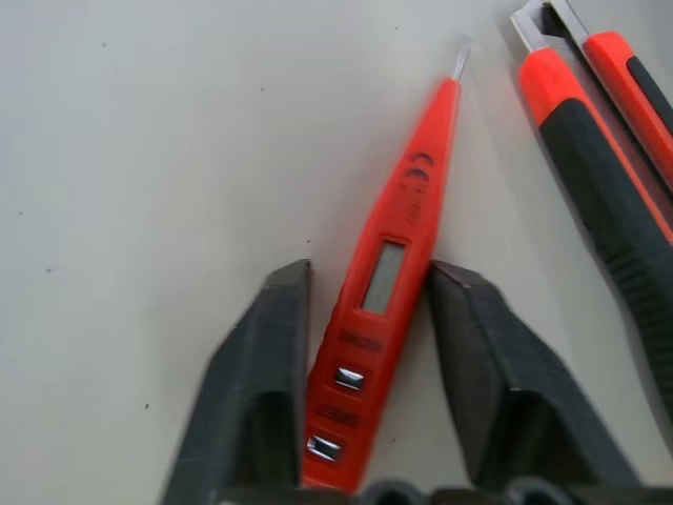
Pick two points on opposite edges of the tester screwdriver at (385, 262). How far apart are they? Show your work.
Physical size ≈ 1.8 cm
Edge pixels: (355, 252), (425, 275)
Size in pixels = √((425 - 355)² + (275 - 252)²) = 74 px
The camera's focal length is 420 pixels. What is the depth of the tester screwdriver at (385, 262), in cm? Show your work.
Depth = focal length × physical size / size in pixels = 420 × 1.8 / 74 = 10.2 cm
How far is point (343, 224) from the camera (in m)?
0.097
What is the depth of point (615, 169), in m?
0.093
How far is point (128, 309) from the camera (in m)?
0.096
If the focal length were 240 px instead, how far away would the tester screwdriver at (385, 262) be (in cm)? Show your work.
Depth = focal length × physical size / size in pixels = 240 × 1.8 / 74 = 5.8 cm
